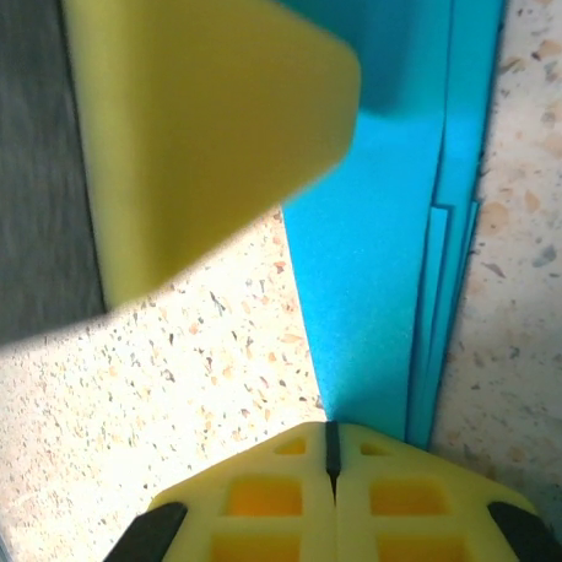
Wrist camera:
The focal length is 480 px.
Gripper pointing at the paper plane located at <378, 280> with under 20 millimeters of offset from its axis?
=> no
